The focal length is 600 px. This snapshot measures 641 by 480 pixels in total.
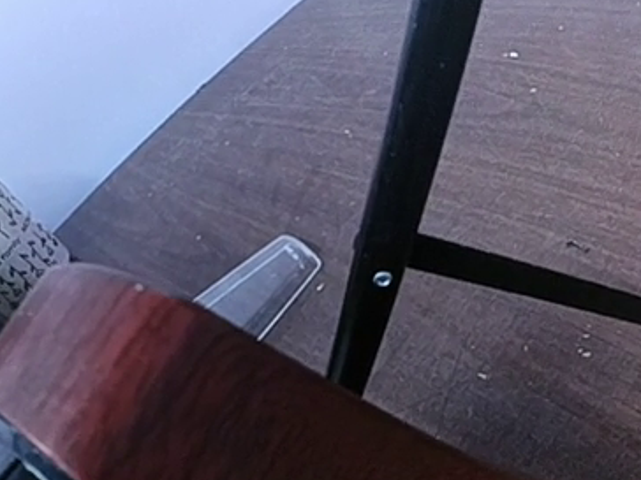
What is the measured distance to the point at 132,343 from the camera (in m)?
0.064

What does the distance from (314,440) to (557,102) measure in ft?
1.159

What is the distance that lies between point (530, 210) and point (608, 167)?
0.053 meters

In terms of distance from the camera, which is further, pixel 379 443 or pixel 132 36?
pixel 132 36

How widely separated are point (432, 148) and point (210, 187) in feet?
1.278

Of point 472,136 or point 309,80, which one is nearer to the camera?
point 472,136

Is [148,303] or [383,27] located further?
[383,27]

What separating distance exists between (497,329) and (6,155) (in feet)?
1.806

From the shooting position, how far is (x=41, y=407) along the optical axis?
0.062 meters

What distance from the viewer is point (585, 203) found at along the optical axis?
30.2 cm

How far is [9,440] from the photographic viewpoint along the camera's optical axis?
6.4 cm

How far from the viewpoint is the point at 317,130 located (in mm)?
477

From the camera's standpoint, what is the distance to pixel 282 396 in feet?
0.239

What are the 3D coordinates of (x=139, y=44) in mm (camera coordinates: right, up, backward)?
(-209, 234, -660)

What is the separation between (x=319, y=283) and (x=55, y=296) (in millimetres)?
283

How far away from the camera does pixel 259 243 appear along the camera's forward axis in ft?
1.344

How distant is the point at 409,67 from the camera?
0.111 metres

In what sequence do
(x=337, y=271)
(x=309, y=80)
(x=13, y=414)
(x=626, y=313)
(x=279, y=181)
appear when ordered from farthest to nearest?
1. (x=309, y=80)
2. (x=279, y=181)
3. (x=337, y=271)
4. (x=626, y=313)
5. (x=13, y=414)

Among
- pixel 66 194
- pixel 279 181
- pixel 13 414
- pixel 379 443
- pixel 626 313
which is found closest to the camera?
pixel 13 414

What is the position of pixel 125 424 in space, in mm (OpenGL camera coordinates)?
(-21, -20, -60)

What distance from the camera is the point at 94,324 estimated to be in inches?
2.64

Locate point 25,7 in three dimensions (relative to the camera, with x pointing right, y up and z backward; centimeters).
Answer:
(-31.5, 26.0, -56.5)

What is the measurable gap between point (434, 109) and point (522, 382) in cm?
17.5
